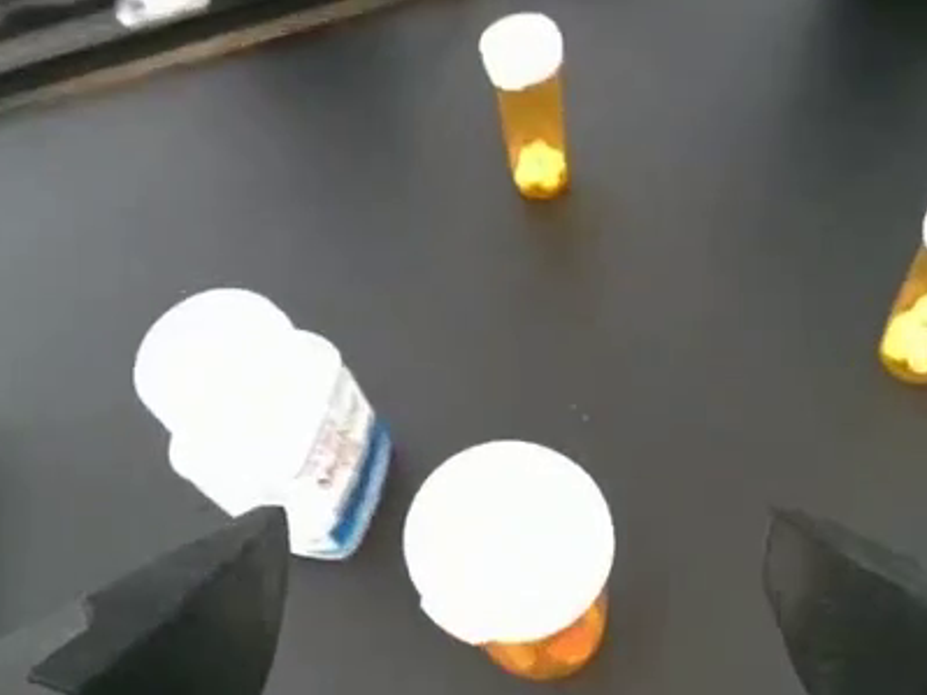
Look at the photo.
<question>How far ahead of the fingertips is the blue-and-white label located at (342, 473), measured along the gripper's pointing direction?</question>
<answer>About 10.6 cm.</answer>
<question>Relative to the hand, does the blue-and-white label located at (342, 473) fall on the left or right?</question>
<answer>Left.</answer>
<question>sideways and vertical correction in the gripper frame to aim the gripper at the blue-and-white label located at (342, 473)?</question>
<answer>Left 4.3 cm / down 3.4 cm.</answer>
